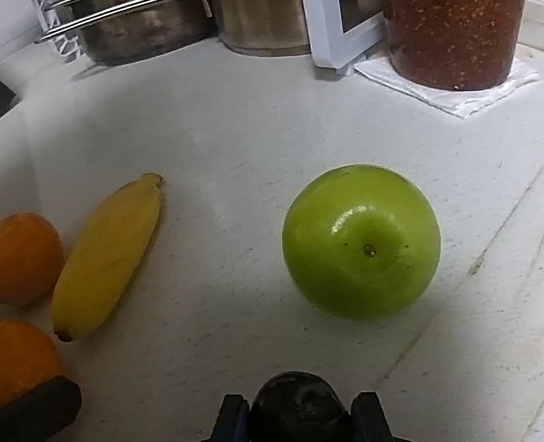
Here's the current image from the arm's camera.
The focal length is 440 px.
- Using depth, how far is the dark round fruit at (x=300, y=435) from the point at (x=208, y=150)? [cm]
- about 18.5 centimeters
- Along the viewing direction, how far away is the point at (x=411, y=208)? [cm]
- about 12.6 centimeters
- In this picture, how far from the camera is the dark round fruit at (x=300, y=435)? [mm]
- about 102 millimeters
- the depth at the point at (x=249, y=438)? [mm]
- about 110 millimeters
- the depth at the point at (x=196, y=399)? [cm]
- about 13.9 centimeters
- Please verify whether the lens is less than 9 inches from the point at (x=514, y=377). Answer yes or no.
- yes
